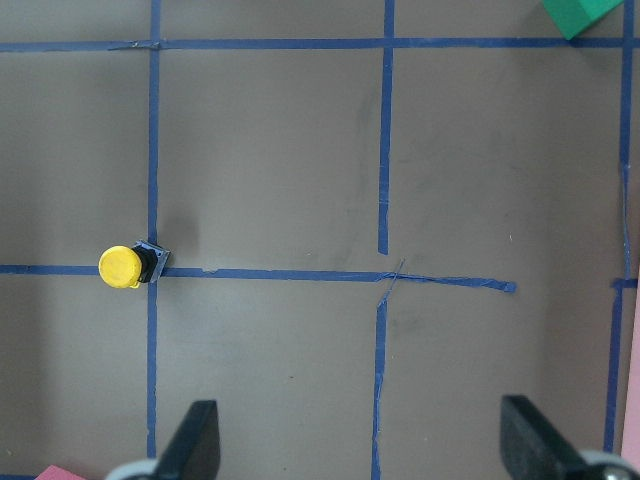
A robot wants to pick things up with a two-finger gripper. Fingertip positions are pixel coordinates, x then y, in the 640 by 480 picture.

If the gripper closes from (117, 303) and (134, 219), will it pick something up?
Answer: Yes

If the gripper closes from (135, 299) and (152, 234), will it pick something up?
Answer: Yes

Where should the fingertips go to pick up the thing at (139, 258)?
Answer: [[124, 234], [138, 294]]

